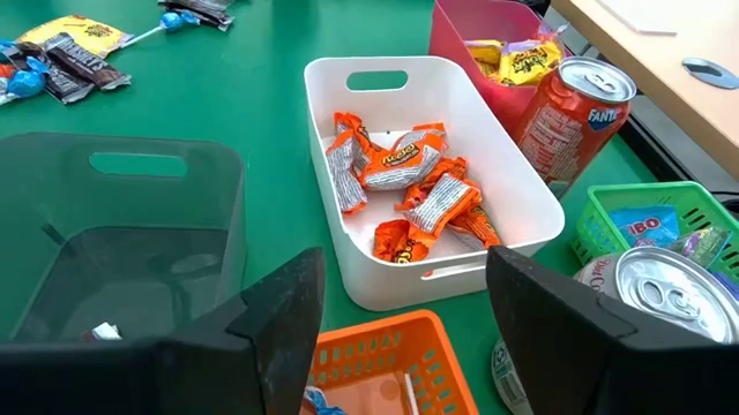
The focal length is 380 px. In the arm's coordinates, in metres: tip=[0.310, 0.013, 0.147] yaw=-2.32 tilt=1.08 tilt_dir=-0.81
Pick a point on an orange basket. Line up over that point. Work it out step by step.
Orange basket: at (371, 352)
Where the gripper would land: (355, 401)
Error right in the picture ≈ 0.006 m
Error up in the picture ≈ 0.019 m
Picture right, in the arm's axes = (cos(yaw), sin(yaw)) = (cos(-2.32), sin(-2.32)) = (-0.681, -0.732)
Picture up, in the arm's axes = (-sin(yaw), cos(yaw)) = (0.732, -0.681)
Move = error right × picture right + error up × picture up = 0.006 × (-0.681, -0.732) + 0.019 × (0.732, -0.681) = (0.010, -0.017) m
New position = tip + move = (0.310, 0.013) + (0.010, -0.017) = (0.320, -0.004) m
Distance to move = √(0.010² + (-0.017)²) = 0.01972 m
Already lined up (within 0.02 m)? 0.01972 < 0.02, so yes
